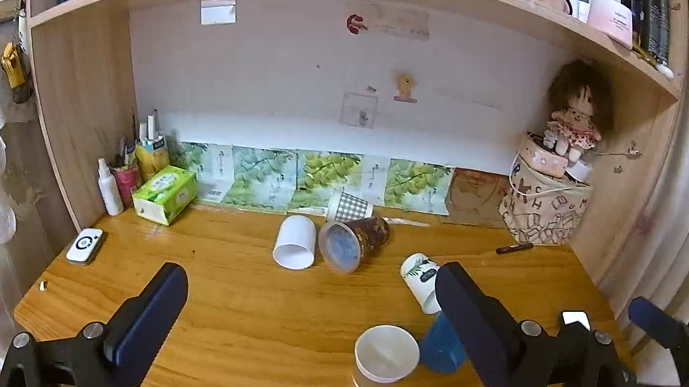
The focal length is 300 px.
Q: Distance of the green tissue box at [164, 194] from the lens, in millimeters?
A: I'd say 548 millimeters.
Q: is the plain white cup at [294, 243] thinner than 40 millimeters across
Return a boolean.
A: false
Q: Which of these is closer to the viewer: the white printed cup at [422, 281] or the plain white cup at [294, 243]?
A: The white printed cup.
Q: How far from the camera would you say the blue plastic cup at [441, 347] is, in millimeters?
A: Around 306 millimeters.
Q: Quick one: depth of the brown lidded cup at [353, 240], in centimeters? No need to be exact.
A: Approximately 49 centimeters.
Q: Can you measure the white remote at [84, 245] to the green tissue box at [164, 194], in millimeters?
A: Just about 203 millimeters.
